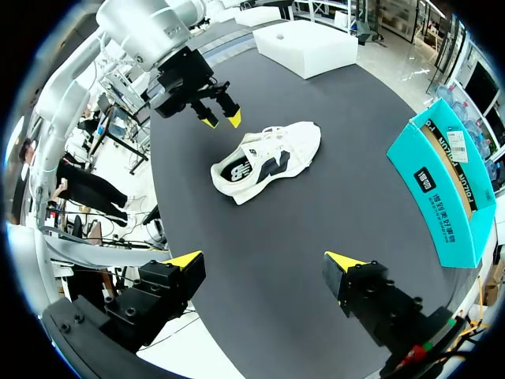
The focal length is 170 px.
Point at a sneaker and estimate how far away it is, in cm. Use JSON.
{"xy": [267, 156], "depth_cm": 33.9}
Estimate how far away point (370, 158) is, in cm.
37.3
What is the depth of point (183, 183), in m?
0.480
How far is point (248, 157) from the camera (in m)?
0.327
